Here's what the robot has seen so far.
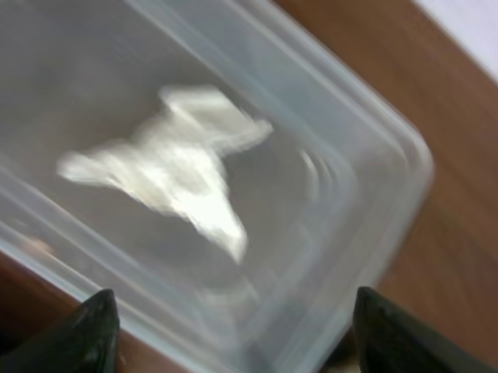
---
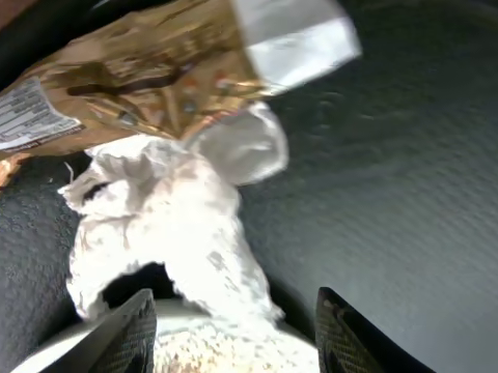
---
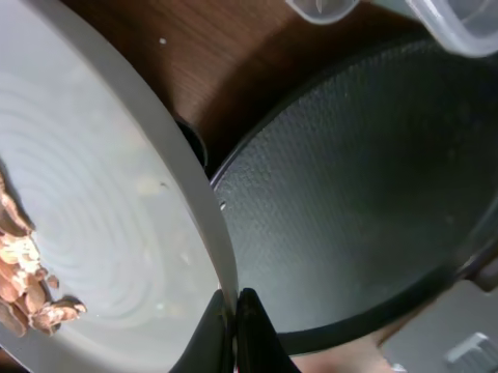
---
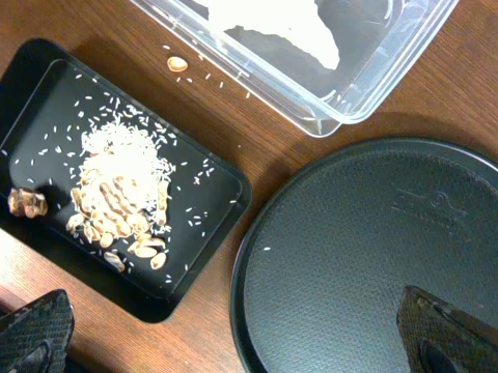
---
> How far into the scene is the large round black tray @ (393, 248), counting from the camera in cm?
38.5
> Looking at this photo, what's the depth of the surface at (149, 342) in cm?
39.2
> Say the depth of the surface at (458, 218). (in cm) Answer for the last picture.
38.4
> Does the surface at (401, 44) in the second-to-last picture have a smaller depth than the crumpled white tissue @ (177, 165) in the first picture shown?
Yes
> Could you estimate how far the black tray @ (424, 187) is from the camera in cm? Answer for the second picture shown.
14.8
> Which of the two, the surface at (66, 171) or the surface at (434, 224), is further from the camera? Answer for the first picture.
surface at (434, 224)
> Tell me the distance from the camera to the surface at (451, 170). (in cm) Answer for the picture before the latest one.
31.2
